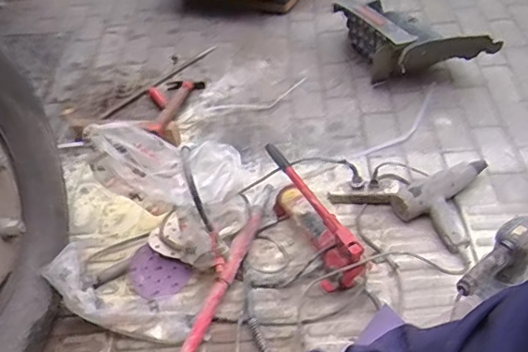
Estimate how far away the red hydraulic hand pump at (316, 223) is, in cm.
121.8
